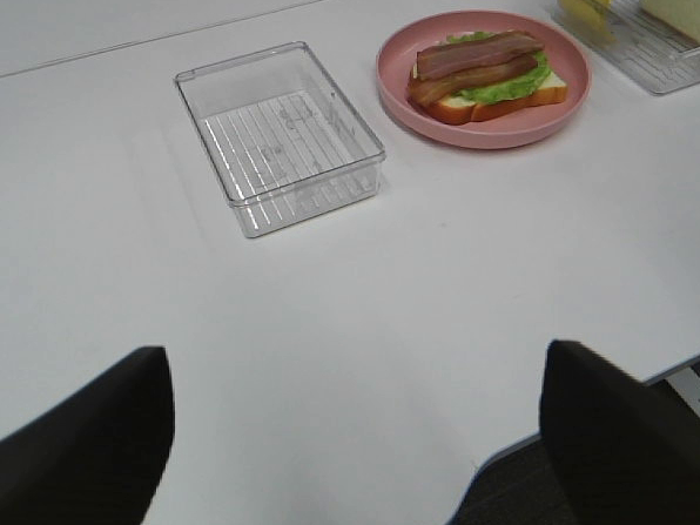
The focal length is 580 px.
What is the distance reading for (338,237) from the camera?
0.474 meters

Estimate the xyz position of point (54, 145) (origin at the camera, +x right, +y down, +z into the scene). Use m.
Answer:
(-0.283, -0.113, 0.557)

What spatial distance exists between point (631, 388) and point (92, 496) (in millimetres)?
86

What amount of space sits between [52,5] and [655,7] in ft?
2.391

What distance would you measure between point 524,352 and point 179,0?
608mm

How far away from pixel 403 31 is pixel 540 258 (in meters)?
0.306

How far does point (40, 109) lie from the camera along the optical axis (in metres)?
0.592

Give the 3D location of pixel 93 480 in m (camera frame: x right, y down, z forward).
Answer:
(-0.038, 0.032, 0.090)

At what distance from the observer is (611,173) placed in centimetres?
50.9

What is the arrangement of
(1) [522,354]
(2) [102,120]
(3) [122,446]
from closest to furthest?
(3) [122,446], (1) [522,354], (2) [102,120]

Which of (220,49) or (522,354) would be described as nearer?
(522,354)

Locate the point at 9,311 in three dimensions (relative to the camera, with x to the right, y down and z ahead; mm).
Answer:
(-253, 36, 440)

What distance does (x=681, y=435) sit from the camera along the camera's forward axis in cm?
8.2

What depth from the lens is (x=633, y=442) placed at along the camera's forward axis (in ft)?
0.289

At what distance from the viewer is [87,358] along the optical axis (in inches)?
16.26

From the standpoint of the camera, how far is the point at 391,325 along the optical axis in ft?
1.380

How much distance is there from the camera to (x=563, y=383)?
11.0 cm

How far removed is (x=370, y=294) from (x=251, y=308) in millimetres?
89

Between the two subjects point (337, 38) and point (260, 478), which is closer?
point (260, 478)

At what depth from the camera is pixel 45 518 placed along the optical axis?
7.5 centimetres

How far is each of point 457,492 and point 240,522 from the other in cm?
12.7

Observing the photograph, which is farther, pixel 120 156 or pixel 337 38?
pixel 337 38

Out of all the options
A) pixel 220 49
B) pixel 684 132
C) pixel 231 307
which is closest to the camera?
pixel 231 307
